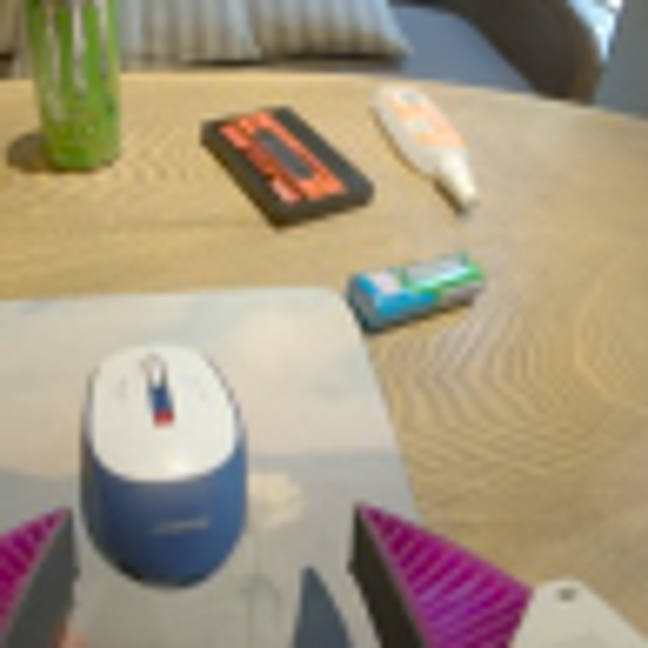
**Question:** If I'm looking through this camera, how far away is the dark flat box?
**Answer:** Around 39.6 cm

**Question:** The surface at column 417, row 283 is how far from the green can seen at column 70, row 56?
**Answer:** Around 25.2 cm

